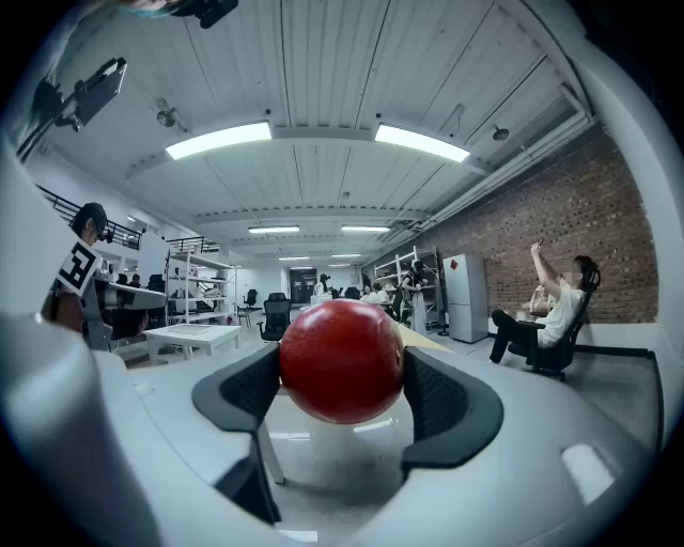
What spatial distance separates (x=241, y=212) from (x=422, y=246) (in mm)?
4603

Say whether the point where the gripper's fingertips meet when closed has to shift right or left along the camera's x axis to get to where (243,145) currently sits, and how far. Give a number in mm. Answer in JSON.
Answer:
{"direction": "left", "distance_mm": 1081}

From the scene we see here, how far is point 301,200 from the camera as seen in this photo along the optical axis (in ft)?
9.705

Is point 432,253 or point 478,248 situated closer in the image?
point 478,248

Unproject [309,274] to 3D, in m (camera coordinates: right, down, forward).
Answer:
(-1.212, 0.196, 5.865)

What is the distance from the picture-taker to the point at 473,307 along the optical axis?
85.70 inches

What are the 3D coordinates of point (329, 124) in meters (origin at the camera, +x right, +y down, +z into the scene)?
(-0.138, -1.585, 1.418)

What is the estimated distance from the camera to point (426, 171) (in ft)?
7.310

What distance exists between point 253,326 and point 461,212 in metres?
6.267

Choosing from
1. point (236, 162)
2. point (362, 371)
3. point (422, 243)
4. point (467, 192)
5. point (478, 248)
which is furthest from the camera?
point (422, 243)

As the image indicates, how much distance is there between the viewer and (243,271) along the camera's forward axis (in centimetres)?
524.4

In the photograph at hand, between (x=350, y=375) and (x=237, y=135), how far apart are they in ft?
6.139

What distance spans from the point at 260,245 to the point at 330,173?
361.4 cm

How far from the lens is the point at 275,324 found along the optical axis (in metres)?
2.640

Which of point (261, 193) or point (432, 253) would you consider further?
point (432, 253)

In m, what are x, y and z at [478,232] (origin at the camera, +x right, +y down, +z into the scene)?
(2.548, -0.682, 2.460)

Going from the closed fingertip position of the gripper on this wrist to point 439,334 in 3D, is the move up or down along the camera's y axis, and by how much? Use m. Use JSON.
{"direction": "down", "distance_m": 1.307}

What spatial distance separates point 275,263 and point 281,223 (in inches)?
83.66

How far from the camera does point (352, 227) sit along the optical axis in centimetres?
358.9

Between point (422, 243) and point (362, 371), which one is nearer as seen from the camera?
point (362, 371)

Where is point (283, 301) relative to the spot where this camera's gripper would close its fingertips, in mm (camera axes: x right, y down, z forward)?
(-1059, 551, 2702)

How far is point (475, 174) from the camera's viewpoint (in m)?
2.130

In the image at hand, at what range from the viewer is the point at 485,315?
222.2 cm

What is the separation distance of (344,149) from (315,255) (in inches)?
150.91

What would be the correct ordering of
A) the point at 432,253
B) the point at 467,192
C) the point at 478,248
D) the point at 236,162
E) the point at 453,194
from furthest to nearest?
the point at 432,253
the point at 453,194
the point at 478,248
the point at 467,192
the point at 236,162

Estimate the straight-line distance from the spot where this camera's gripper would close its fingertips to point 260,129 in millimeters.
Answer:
1754

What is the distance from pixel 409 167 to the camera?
2160 mm
